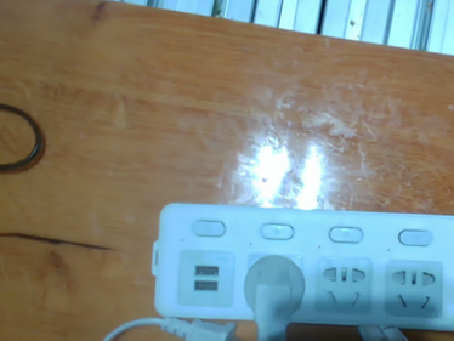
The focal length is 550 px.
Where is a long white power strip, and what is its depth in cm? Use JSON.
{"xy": [408, 271], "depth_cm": 33.2}
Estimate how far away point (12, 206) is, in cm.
37.0
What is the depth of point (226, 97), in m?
0.37
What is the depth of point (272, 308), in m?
0.31
